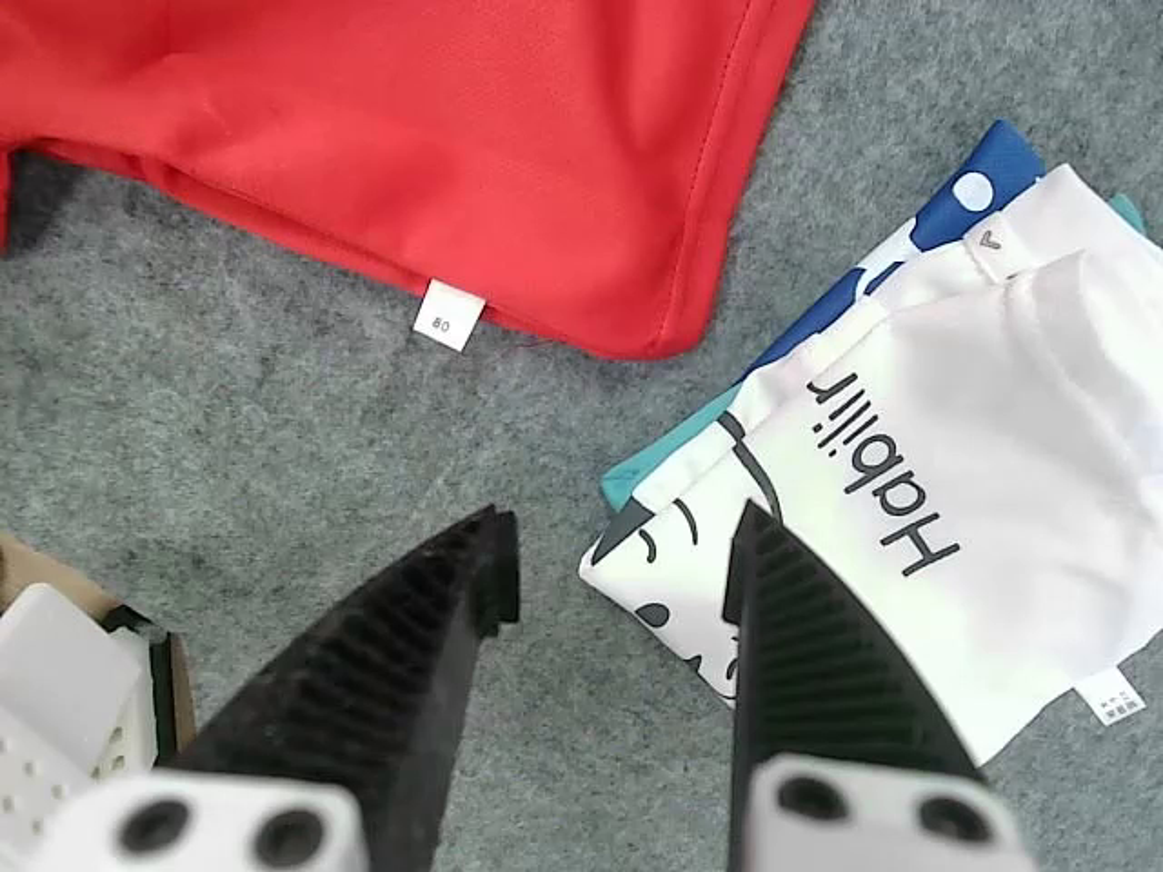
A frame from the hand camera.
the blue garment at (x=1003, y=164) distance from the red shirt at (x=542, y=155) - 13 cm.
